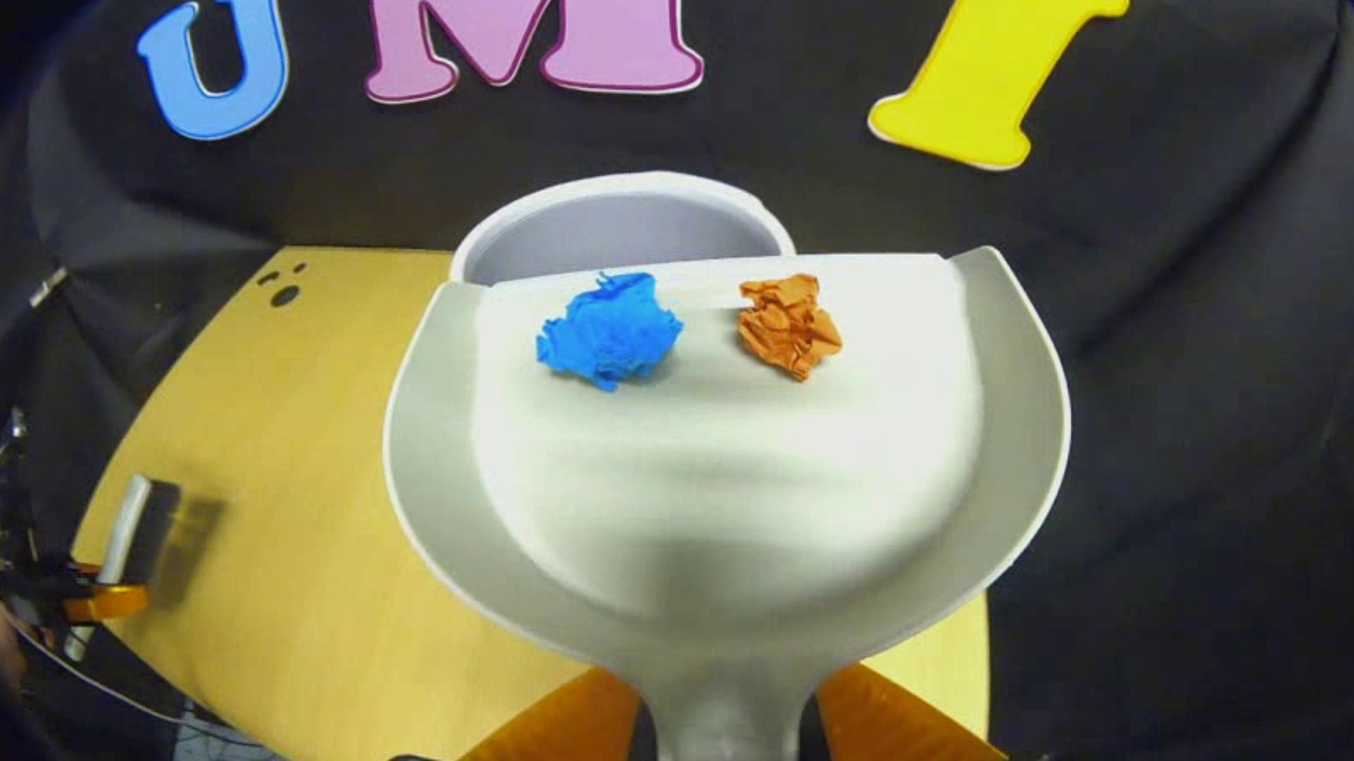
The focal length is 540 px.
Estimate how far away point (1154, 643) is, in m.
0.418
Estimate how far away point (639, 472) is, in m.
0.159
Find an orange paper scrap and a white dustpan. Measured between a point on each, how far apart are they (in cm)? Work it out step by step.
Orange paper scrap: pixel (787, 333), depth ≈ 16.7 cm
White dustpan: pixel (719, 522), depth ≈ 15.1 cm
Gap across the image ≈ 6.7 cm
Depth gap = 16.7 - 15.1 = 1.6 cm
Distance = √(gap across the image² + depth gap²) = √(6.7² + 1.6²) = 6.9 cm
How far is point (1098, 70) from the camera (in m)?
0.276
